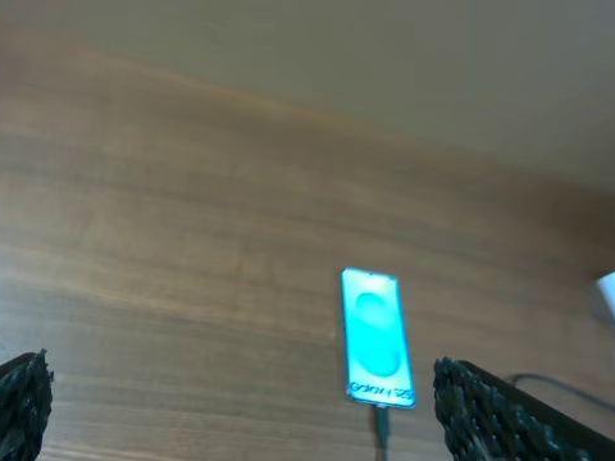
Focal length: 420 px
In real life, the phone at x=377, y=352 is about 0.143 m long.
